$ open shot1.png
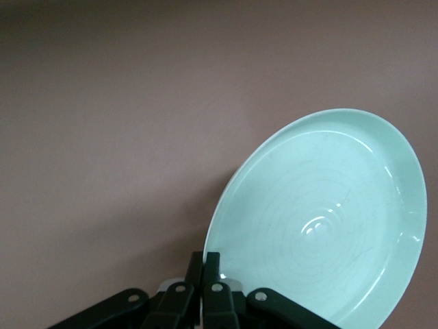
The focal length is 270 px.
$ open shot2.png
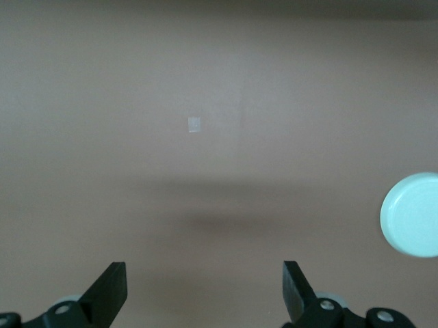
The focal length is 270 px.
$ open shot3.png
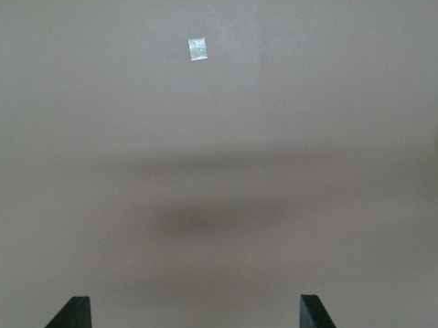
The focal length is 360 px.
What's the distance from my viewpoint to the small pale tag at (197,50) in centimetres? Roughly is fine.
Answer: 52 centimeters
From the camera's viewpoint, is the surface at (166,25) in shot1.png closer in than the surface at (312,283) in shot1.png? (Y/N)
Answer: N
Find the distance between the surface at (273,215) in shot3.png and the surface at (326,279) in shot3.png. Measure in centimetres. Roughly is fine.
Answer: 15 centimeters
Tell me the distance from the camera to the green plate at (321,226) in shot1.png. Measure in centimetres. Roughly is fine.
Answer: 18 centimeters
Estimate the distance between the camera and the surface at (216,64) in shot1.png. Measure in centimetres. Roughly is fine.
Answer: 30 centimeters
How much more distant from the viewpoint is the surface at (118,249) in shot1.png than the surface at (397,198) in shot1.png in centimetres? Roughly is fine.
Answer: 8 centimeters
